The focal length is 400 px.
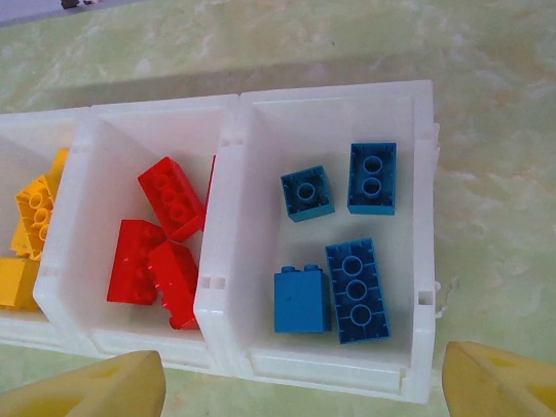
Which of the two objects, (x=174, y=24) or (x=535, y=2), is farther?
(x=174, y=24)

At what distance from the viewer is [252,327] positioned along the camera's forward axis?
0.259 metres

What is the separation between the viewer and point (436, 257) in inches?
10.74

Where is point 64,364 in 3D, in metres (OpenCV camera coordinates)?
(-0.179, 0.131, 0.341)

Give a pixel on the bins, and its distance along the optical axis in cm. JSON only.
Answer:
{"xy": [225, 219], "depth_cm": 24.2}

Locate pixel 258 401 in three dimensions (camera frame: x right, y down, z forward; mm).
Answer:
(-14, 136, 283)

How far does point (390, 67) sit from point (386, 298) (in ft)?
0.611

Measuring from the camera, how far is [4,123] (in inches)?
13.03

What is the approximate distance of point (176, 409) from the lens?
0.300 meters

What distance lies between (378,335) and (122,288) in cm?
18.9

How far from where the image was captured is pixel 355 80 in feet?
1.083

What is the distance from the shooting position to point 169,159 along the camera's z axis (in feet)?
1.088

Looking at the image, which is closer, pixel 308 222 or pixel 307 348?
pixel 307 348

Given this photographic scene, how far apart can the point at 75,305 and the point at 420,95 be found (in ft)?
0.861

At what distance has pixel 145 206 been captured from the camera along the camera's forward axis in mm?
346

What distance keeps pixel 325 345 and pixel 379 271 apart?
0.063 meters

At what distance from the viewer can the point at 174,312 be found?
0.285m
